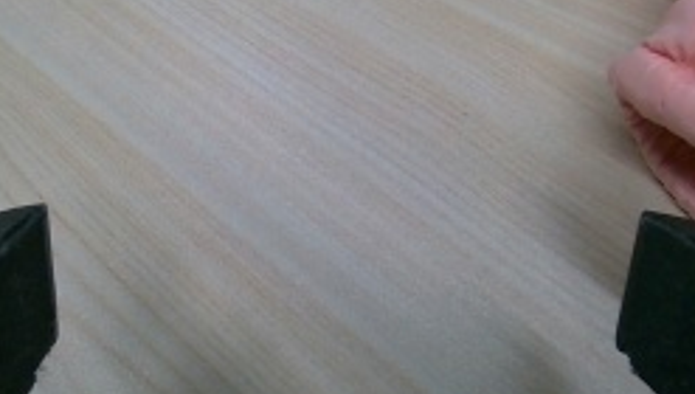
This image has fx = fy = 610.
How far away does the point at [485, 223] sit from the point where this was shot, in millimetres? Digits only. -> 130
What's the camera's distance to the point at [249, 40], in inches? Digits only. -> 6.0
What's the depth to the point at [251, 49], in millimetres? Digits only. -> 150
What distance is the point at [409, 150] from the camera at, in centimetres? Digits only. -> 13.8
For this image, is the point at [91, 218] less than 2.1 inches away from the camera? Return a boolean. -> False
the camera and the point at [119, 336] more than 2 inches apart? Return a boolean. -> True
